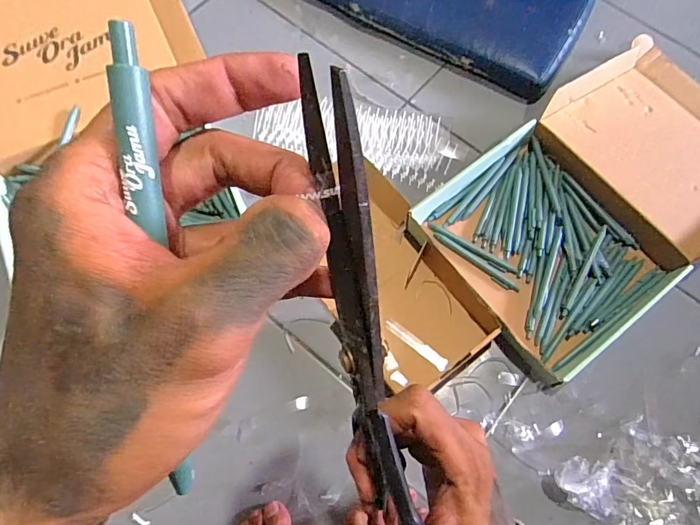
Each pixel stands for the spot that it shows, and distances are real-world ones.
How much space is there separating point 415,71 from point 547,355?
19.82 inches

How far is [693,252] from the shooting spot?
580 mm

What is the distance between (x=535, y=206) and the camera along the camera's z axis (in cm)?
65.2

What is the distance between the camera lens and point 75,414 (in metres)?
0.12

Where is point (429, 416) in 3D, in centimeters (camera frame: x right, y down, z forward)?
(4.0, 7.7, 22.3)

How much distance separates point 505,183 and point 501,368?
0.27m

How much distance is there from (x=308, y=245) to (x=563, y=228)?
604 millimetres

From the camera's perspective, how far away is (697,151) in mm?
650

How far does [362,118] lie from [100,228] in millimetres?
665

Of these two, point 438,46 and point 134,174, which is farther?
point 438,46

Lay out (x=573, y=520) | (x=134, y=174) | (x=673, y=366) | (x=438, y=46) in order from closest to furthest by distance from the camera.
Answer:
(x=134, y=174), (x=573, y=520), (x=673, y=366), (x=438, y=46)

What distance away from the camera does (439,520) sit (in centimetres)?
21.8

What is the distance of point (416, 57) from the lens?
2.578 feet

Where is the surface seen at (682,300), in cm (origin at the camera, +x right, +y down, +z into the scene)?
(44.3, 5.1, 56.9)

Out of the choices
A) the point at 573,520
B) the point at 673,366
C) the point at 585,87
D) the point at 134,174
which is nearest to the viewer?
the point at 134,174

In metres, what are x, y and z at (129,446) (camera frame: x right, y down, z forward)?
(-0.055, 0.047, 0.119)

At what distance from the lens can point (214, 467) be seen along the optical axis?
582mm

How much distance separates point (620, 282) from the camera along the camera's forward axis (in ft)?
1.98

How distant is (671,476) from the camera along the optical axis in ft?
1.64

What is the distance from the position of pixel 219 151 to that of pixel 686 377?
0.65 meters

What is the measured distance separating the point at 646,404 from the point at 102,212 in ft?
2.09

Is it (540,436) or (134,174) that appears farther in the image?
(540,436)
